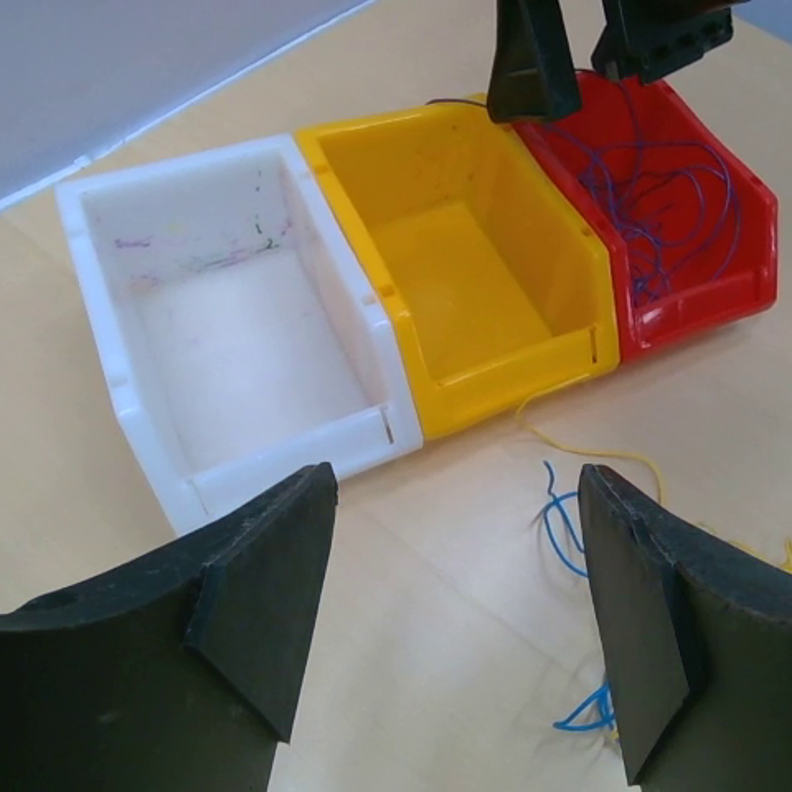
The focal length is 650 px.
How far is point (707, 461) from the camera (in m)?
0.373
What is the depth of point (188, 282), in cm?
38.4
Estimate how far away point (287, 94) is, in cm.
48.3
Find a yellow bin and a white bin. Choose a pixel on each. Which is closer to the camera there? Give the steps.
Yellow bin: pixel (485, 268), depth ≈ 41.9 cm
White bin: pixel (243, 330), depth ≈ 37.5 cm
Comparison: 37.5 < 41.9
Closer to the camera: white bin
